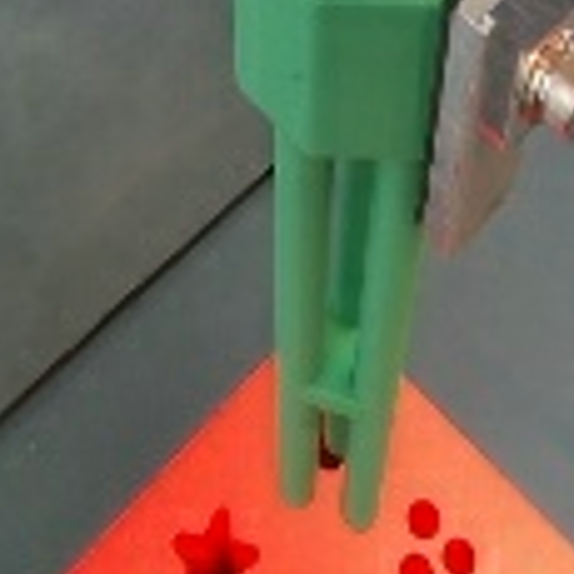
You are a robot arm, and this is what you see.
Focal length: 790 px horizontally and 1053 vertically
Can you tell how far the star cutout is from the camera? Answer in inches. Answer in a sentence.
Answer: It's 14.1 inches away.
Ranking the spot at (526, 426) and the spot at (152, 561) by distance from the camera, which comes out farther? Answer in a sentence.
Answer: The spot at (526, 426) is farther.
